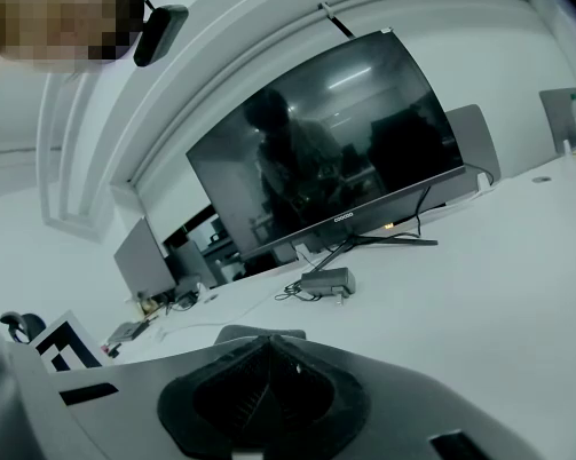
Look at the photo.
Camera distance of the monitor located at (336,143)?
0.346 m
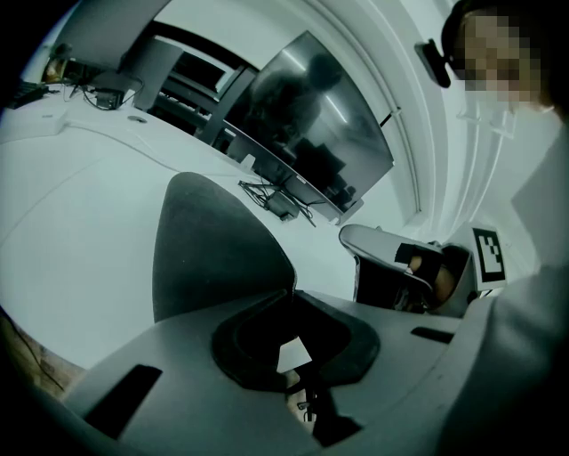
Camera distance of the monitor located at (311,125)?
0.333 m
